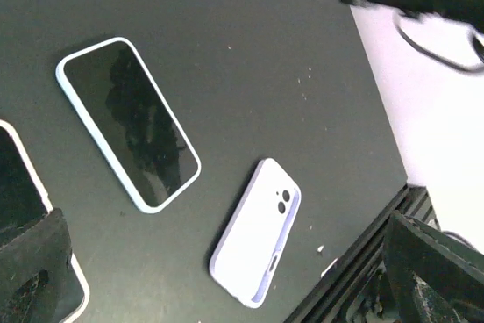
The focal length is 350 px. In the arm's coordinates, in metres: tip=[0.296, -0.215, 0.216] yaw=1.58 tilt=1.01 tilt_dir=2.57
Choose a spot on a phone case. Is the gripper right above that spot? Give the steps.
Phone case: pixel (67, 86)
Going straight down, the gripper lands at: (34, 232)
Error right in the picture ≈ 0.001 m
Error up in the picture ≈ 0.110 m
Picture right, in the arm's axes = (cos(yaw), sin(yaw)) = (cos(1.58), sin(1.58)) = (-0.009, 1.000)
Picture up, in the arm's axes = (-sin(yaw), cos(yaw)) = (-1.000, -0.009)
Move = error right · picture right + error up · picture up = 0.001 · (-0.009, 1.000) + 0.110 · (-1.000, -0.009) = (-0.110, 0.000) m
Goal = tip + move = (0.296, -0.215) + (-0.110, 0.000) = (0.186, -0.215) m
Length of the move = √((-0.110)² + 0.000²) = 0.110 m
Lined up (within 0.02 m)? 0.110 ≥ 0.02, so no
